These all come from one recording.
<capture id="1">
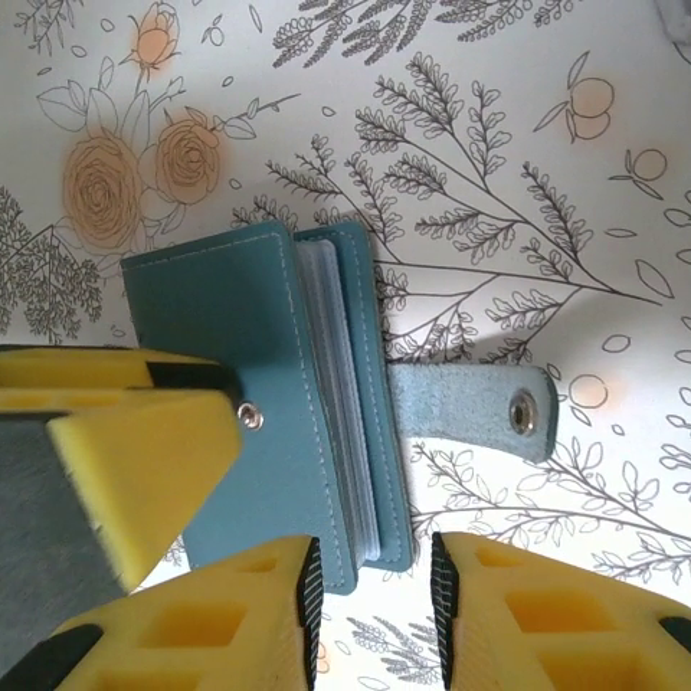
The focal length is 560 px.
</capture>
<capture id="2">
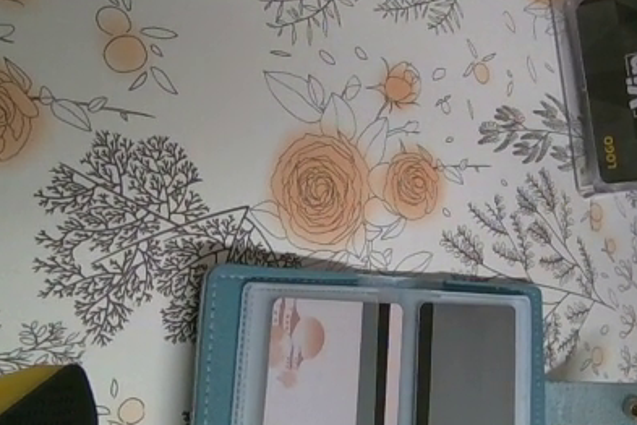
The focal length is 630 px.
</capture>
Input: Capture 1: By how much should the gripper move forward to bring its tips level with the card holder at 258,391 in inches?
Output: About 2.7 in.
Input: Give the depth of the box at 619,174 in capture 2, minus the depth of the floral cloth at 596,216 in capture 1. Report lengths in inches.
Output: 6.7 in.
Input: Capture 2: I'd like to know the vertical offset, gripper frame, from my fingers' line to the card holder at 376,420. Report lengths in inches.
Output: Down by 3.8 in.
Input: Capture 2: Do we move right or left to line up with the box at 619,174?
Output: Right.
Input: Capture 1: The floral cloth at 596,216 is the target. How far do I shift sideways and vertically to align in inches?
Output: Right by 2.1 in, then up by 1.7 in.
